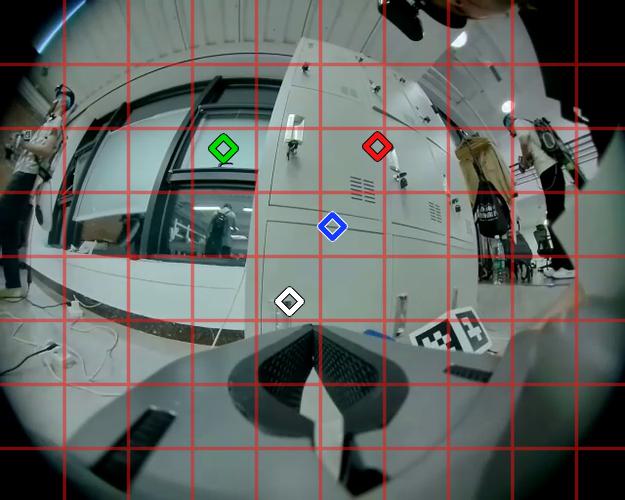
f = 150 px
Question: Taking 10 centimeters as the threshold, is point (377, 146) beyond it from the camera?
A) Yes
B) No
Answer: A

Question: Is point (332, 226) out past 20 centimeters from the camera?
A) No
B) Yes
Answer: B

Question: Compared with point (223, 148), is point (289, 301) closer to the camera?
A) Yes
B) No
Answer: A

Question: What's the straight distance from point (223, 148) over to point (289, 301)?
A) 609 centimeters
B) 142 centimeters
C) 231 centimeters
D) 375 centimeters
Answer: B

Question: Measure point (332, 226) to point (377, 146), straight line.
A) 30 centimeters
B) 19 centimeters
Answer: A

